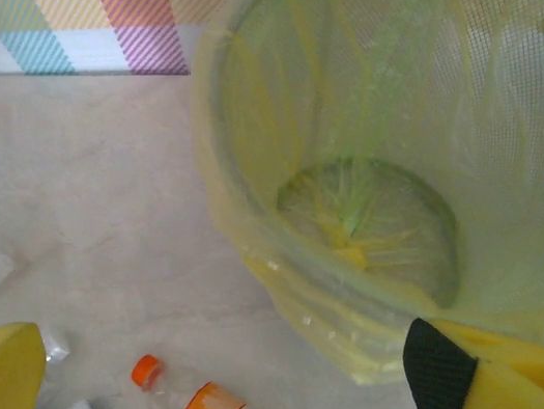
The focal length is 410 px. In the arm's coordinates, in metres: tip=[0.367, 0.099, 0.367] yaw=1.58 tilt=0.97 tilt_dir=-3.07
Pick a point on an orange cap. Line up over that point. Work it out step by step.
Orange cap: pixel (150, 367)
Where the gripper would land: (256, 397)
Error right in the picture ~ -0.101 m
Error up in the picture ~ 0.025 m
Picture right, in the arm's axes = (cos(yaw), sin(yaw)) = (cos(1.58), sin(1.58)) = (-0.009, 1.000)
Picture up, in the arm's axes = (-sin(yaw), cos(yaw)) = (-1.000, -0.009)
Move = error right * picture right + error up * picture up = -0.101 * (-0.009, 1.000) + 0.025 * (-1.000, -0.009) = (-0.024, -0.101) m
New position = tip + move = (0.367, 0.099) + (-0.024, -0.101) = (0.343, -0.002) m
Length of the move = sqrt((-0.024)**2 + (-0.101)**2) = 0.104 m
Lined up to begin with (within 0.02 m)? 0.104 >= 0.02, so no
